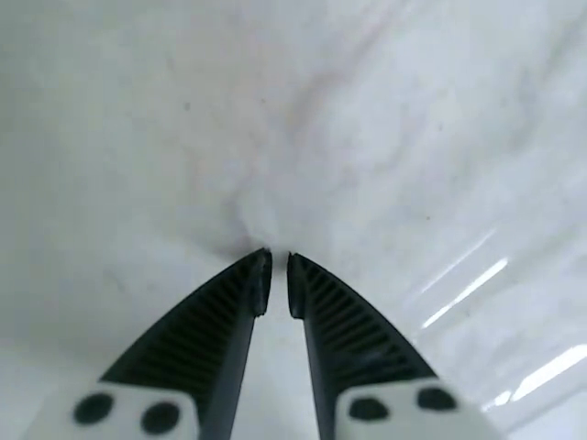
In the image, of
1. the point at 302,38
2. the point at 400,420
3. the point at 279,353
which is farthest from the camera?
the point at 279,353

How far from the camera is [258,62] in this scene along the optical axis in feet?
0.370

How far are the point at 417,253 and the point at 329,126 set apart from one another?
53mm

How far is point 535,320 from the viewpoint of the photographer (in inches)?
5.95

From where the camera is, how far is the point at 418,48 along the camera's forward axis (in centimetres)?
11.2

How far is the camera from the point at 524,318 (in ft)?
0.495

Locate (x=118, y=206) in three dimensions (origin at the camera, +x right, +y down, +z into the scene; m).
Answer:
(-0.058, -0.004, 0.133)

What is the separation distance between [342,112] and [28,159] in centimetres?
9.5

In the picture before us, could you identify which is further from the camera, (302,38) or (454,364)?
(454,364)

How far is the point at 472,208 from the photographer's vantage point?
132mm

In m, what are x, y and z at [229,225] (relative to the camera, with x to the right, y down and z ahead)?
(-0.024, 0.002, 0.136)

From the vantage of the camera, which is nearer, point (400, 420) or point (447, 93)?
point (400, 420)

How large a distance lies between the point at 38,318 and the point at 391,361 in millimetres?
133

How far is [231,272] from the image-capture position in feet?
0.392

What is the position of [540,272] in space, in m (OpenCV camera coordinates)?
(0.082, 0.018, 0.142)

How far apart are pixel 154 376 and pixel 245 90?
77 mm

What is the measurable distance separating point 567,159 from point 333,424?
0.105 metres

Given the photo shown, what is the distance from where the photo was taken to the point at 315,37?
0.110 meters

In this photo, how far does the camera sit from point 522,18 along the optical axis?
10.9 cm

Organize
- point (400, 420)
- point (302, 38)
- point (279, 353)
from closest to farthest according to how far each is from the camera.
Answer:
point (400, 420), point (302, 38), point (279, 353)

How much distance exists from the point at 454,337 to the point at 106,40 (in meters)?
0.150

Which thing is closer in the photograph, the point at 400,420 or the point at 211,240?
the point at 400,420

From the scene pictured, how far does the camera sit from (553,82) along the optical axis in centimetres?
11.5
